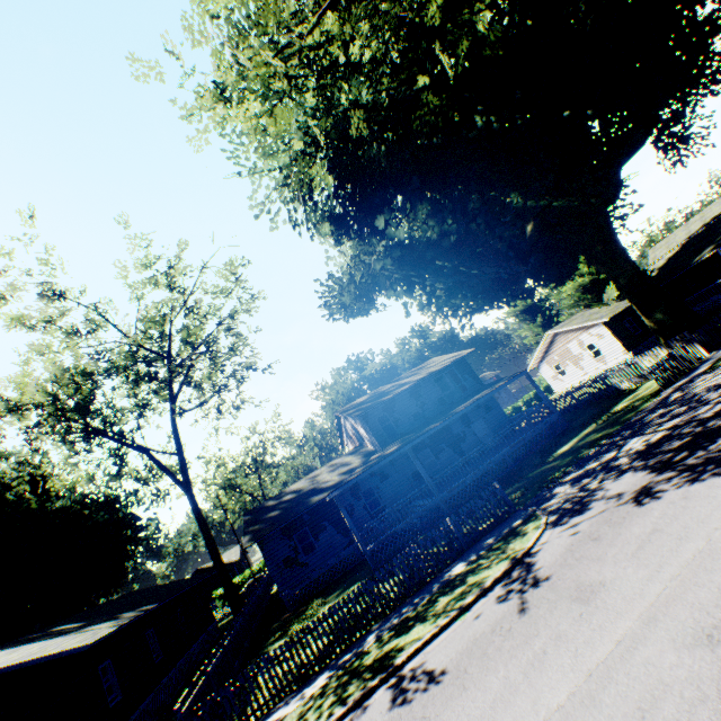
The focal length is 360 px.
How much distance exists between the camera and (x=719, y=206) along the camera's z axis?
48.3 m

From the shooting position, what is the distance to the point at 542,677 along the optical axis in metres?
5.80

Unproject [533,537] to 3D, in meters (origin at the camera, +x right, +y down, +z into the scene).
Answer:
(5.10, 5.23, 10.63)

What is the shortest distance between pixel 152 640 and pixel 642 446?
26.1m

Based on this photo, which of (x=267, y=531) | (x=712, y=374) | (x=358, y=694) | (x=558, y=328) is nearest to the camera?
(x=358, y=694)

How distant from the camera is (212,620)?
97.4 feet

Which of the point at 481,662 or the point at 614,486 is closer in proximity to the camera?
the point at 481,662

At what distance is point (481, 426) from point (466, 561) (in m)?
17.0

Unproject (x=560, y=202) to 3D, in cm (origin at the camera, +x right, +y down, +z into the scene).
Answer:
(1049, -830, 1891)

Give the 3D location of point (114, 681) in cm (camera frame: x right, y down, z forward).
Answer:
(-1064, 1386, 1559)

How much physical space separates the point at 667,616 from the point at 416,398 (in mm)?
22542

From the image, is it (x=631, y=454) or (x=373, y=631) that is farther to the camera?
(x=631, y=454)

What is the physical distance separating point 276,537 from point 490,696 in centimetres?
1913

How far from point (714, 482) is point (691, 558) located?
8.90 feet

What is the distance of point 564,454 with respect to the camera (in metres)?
17.6

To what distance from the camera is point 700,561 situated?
20.0 ft

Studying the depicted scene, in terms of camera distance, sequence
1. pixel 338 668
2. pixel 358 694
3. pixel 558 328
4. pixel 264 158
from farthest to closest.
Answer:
pixel 558 328
pixel 264 158
pixel 338 668
pixel 358 694

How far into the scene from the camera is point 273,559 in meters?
22.3

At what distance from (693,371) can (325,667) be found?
2021cm

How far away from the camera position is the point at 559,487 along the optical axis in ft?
44.3

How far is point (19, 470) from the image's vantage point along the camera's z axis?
39.4 metres

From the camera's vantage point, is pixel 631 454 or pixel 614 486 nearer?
pixel 614 486

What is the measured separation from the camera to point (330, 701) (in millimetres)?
8867
